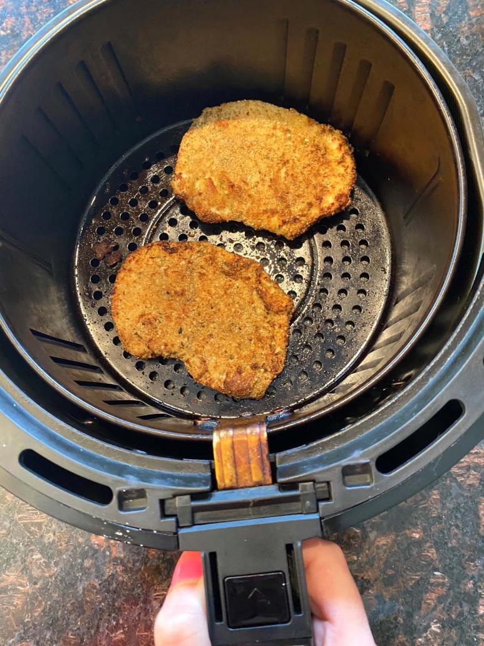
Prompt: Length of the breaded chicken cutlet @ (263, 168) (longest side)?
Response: 11.6 cm

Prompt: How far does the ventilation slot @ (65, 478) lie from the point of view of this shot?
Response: 26.9 cm

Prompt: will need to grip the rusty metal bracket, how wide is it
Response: 2.4 cm

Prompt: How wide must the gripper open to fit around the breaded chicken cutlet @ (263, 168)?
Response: 8.2 cm

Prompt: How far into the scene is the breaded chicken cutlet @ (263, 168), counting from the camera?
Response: 37.9 cm

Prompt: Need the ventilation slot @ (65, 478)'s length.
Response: 4.6 cm

